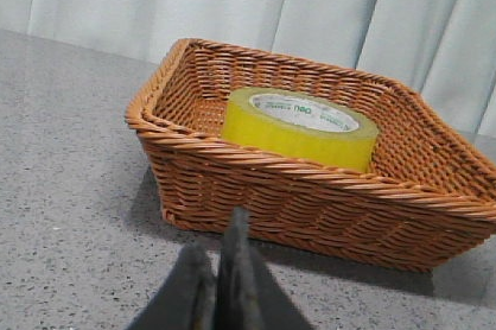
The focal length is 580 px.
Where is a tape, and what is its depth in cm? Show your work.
Pixel: (269, 128)
Endpoints: (227, 109), (374, 143)
Size in pixels = √((374 - 227)² + (143 - 109)²) = 151 px
Real size ≈ 10.4 cm
Depth = focal length × real size / size in pixels = 580 × 10.4 / 151 = 39.9 cm
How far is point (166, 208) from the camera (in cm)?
35.3
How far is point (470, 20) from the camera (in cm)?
75.7
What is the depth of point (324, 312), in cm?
30.4
